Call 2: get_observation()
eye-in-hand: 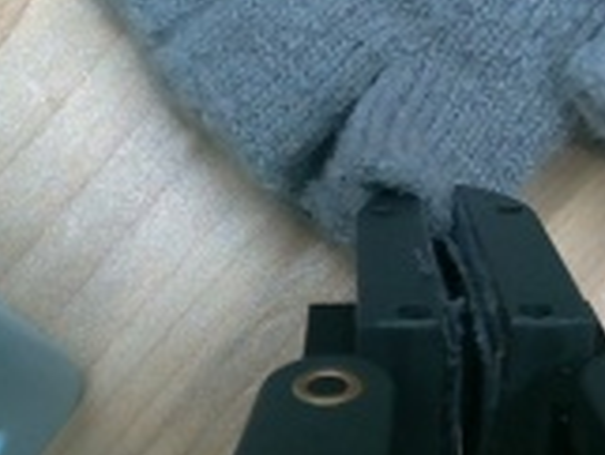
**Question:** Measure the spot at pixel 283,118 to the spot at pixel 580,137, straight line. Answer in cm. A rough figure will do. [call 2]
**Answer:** 4 centimetres.

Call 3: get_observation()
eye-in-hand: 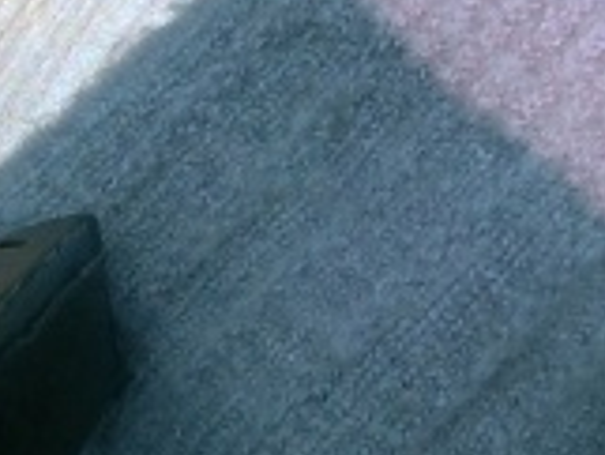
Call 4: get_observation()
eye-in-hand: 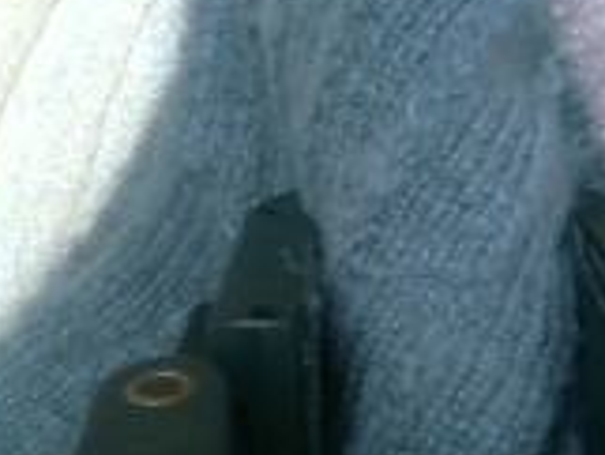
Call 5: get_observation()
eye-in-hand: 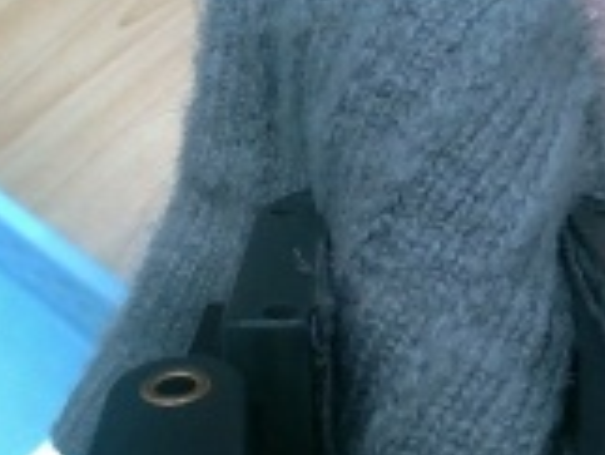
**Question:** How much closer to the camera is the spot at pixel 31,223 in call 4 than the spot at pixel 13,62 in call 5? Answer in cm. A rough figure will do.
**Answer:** 20 centimetres.

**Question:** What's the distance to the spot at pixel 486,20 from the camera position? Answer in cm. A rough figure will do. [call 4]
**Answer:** 9 centimetres.

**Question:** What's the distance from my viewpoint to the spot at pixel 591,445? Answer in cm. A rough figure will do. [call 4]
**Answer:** 8 centimetres.

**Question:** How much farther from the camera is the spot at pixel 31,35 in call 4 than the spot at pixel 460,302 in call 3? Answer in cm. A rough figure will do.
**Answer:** 3 centimetres.

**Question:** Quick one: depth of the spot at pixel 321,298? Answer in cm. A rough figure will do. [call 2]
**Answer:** 12 centimetres.

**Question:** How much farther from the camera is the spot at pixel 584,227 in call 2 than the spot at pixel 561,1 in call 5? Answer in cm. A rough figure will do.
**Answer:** 2 centimetres.

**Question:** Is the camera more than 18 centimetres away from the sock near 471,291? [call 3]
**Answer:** No.

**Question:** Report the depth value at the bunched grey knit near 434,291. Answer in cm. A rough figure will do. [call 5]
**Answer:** 9 centimetres.

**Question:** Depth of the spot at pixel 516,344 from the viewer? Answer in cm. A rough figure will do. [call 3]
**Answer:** 10 centimetres.

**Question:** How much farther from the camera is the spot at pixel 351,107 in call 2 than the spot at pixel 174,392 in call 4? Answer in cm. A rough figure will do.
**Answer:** 3 centimetres.

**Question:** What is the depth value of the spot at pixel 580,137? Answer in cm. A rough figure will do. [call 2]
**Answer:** 12 centimetres.

